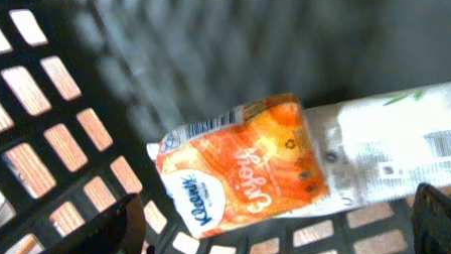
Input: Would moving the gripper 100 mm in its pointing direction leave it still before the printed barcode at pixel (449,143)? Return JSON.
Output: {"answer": false}
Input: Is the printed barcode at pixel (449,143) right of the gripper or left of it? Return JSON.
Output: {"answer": "right"}
